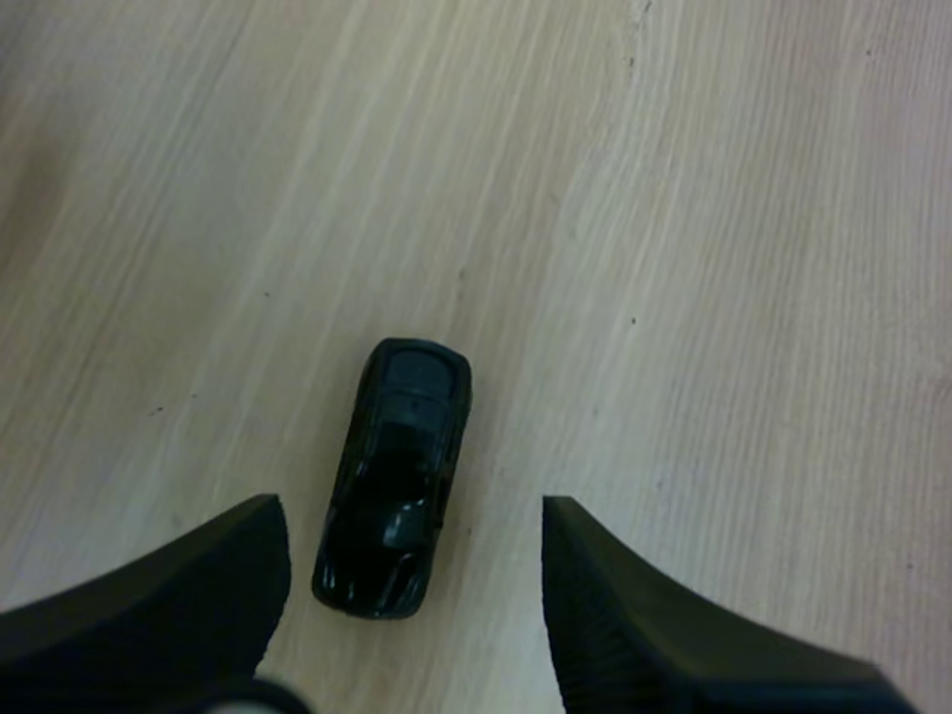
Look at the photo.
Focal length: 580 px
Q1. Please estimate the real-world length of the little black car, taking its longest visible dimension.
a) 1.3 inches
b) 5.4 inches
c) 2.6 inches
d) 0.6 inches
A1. c

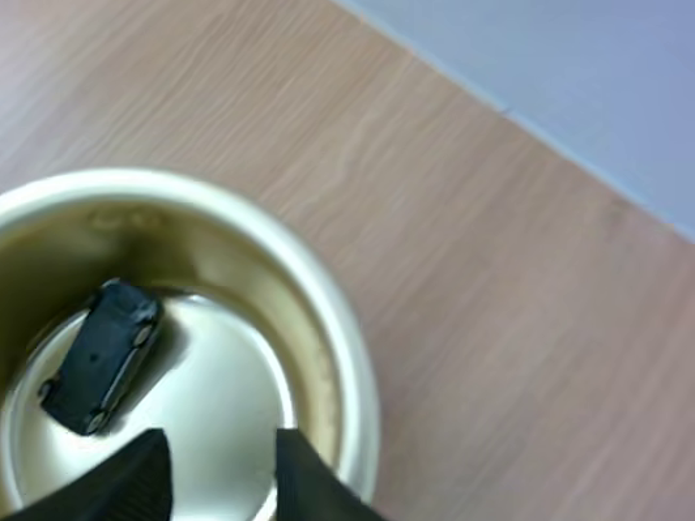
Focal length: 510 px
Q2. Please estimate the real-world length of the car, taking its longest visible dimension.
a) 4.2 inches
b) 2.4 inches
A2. b

